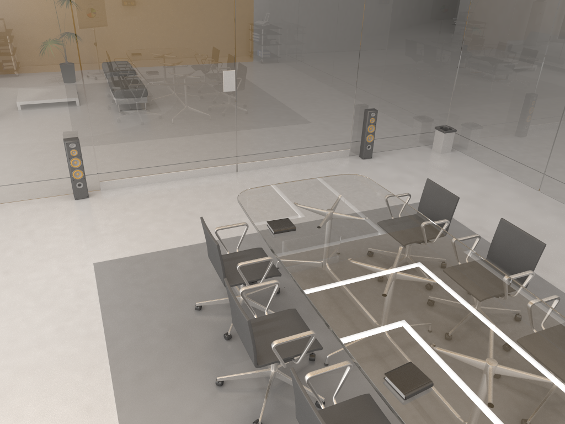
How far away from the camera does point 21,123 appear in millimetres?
5197

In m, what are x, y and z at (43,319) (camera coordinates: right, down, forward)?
(-1.87, 0.84, 3.82)

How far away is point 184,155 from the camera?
19.9 ft

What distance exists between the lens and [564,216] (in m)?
5.65

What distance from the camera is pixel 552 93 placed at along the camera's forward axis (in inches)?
230

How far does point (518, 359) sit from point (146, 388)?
7.51ft

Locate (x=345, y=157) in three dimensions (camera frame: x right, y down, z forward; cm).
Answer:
(90, -78, 705)

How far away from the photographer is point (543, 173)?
6133 mm

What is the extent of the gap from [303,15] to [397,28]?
4.63 ft

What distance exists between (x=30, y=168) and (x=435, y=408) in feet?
16.1

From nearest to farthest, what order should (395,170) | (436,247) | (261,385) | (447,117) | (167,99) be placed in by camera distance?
(261,385)
(436,247)
(167,99)
(395,170)
(447,117)

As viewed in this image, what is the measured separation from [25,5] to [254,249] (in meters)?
3.31

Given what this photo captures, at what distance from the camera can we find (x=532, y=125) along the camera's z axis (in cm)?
617

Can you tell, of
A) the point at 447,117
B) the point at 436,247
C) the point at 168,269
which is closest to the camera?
the point at 436,247

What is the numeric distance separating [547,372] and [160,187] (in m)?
4.62

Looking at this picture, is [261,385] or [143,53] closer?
[261,385]

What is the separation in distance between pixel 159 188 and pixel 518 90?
4.72 metres

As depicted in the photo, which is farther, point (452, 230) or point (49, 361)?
point (452, 230)

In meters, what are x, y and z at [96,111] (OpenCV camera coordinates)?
(-2.06, -1.11, 5.43)

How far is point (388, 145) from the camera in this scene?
7.31 m

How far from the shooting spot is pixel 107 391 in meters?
3.23

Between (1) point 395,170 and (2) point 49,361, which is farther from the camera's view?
(1) point 395,170

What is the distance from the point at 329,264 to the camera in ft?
10.9
